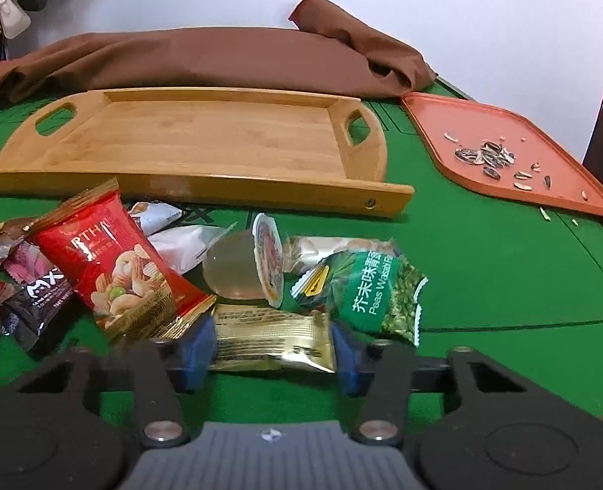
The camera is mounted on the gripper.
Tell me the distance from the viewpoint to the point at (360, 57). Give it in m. 0.606
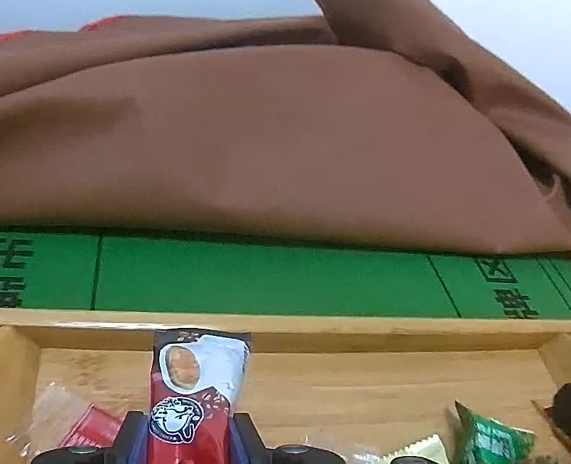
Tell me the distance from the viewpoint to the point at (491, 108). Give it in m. 0.537
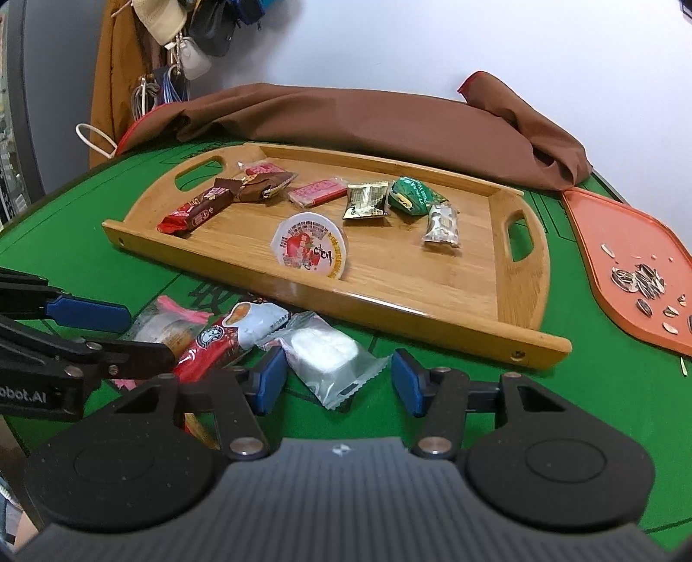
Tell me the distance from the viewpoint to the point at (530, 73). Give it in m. 0.688
